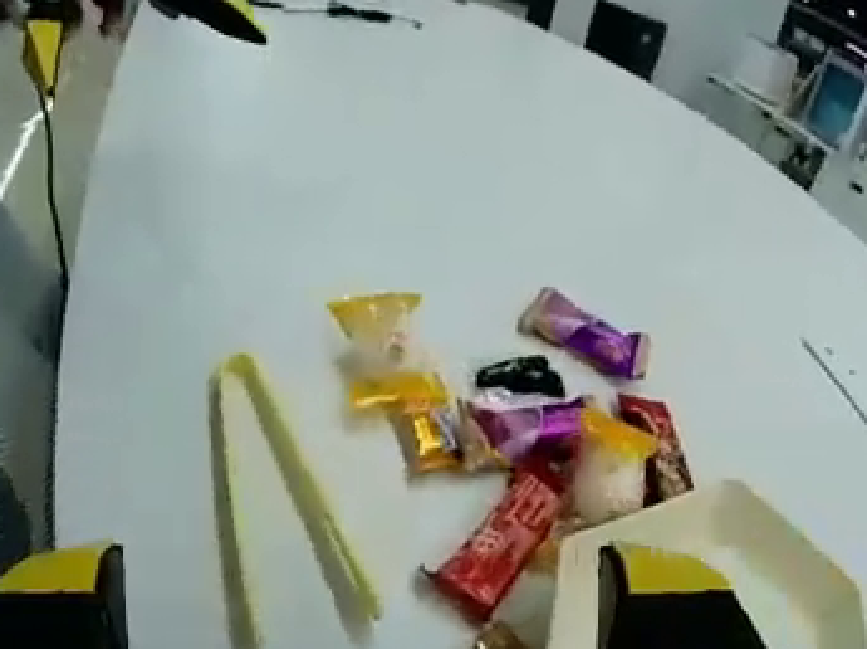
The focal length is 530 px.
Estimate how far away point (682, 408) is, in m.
0.29
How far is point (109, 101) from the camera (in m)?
0.53
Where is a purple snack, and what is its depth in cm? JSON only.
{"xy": [611, 350], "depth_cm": 29.8}
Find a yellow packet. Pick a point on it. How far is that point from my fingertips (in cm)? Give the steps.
Where the fingertips would meet: at (408, 534), depth ≈ 12.8 cm
Yellow packet: at (388, 363), depth ≈ 26.0 cm
Forward = object depth − fingertip depth = 26.0 − 12.8 = 13.2 cm
Right of the fingertips ≈ 0.1 cm
Down from the fingertips ≈ -3.3 cm
Distance = √(forward² + right² + down²) = √(13.2² + 0.1² + (-3.3)²) = 13.6 cm
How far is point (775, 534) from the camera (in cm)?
19.4
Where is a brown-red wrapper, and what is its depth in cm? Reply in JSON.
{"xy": [483, 569], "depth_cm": 18.9}
